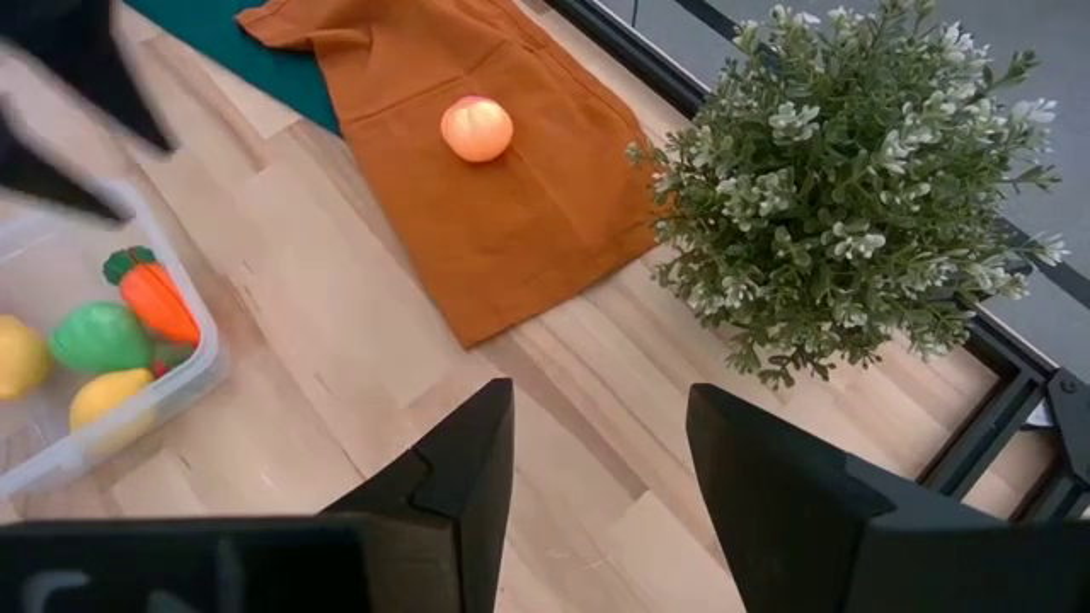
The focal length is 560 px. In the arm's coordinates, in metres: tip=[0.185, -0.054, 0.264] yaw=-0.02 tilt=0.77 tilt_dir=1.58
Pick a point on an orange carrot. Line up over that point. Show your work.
Orange carrot: pixel (159, 303)
Where the gripper would land: (571, 508)
Error right in the picture ≈ -0.282 m
Error up in the picture ≈ 0.128 m
Picture right, in the arm's axes = (cos(yaw), sin(yaw)) = (cos(-0.02), sin(-0.02)) = (1.000, -0.020)
Picture up, in the arm's axes = (-sin(yaw), cos(yaw)) = (0.020, 1.000)
Move = error right * picture right + error up * picture up = -0.282 * (1.000, -0.020) + 0.128 * (0.020, 1.000) = (-0.279, 0.134) m
New position = tip + move = (0.185, -0.054) + (-0.279, 0.134) = (-0.094, 0.080) m
Distance to move = sqrt((-0.279)^2 + 0.134^2) = 0.310 m
Lined up before moving (within 0.02 m)? 0.310 >= 0.02, so no
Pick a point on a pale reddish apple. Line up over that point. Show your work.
Pale reddish apple: pixel (474, 126)
Where the gripper would land: (571, 508)
Error right in the picture ≈ -0.071 m
Error up in the picture ≈ 0.276 m
Picture right, in the arm's axes = (cos(yaw), sin(yaw)) = (cos(-0.02), sin(-0.02)) = (1.000, -0.020)
Picture up, in the arm's axes = (-sin(yaw), cos(yaw)) = (0.020, 1.000)
Move = error right * picture right + error up * picture up = -0.071 * (1.000, -0.020) + 0.276 * (0.020, 1.000) = (-0.065, 0.277) m
New position = tip + move = (0.185, -0.054) + (-0.065, 0.277) = (0.120, 0.223) m
Distance to move = sqrt((-0.065)^2 + 0.277^2) = 0.285 m
Lined up before moving (within 0.02 m)? 0.285 >= 0.02, so no
